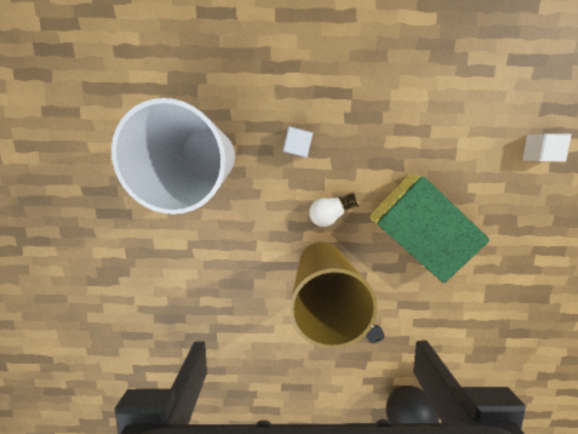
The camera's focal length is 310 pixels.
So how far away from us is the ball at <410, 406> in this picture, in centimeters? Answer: 33.3 centimeters.
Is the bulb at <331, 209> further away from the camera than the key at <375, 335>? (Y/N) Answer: N.
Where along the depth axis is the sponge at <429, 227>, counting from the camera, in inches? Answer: 11.7 inches.
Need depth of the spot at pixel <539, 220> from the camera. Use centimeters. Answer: 33.2 centimeters.
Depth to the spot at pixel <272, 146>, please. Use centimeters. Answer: 31.8 centimeters.
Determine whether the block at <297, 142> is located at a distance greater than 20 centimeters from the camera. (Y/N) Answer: Y.
